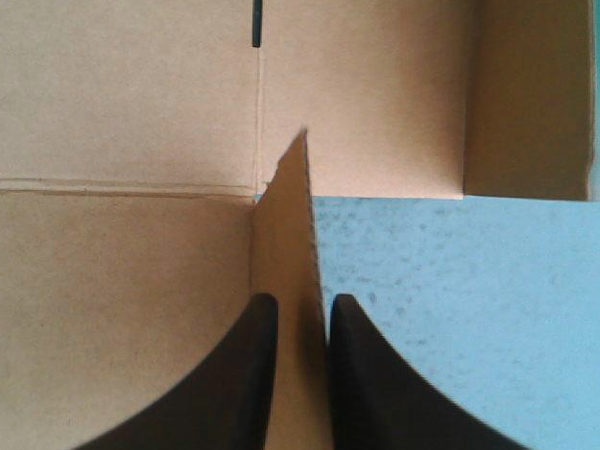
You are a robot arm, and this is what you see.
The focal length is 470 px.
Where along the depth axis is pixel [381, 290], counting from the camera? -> 22.5 cm.
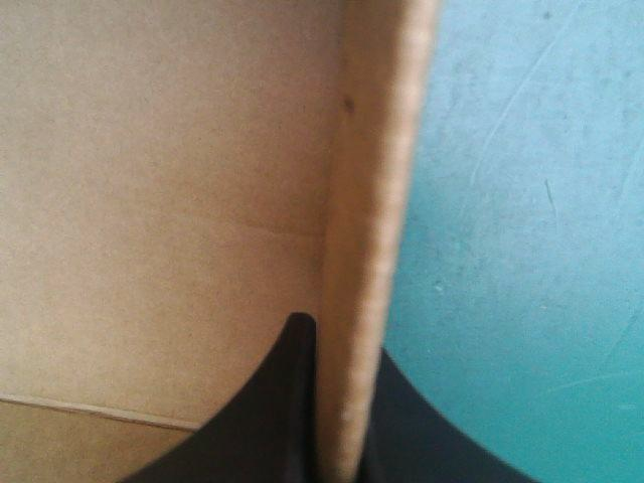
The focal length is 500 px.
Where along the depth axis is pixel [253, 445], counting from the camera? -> 6.7 cm.
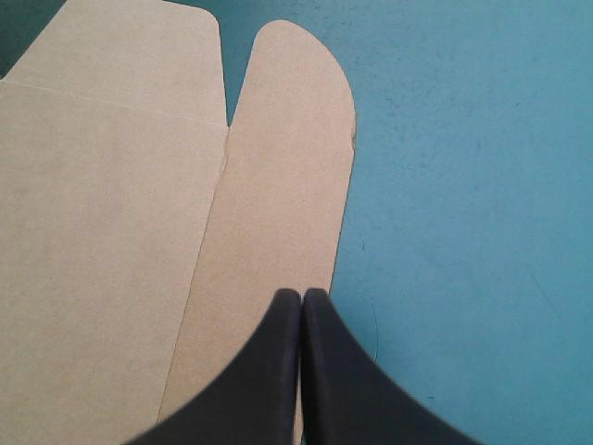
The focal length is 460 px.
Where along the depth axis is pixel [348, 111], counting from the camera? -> 35.4 cm.
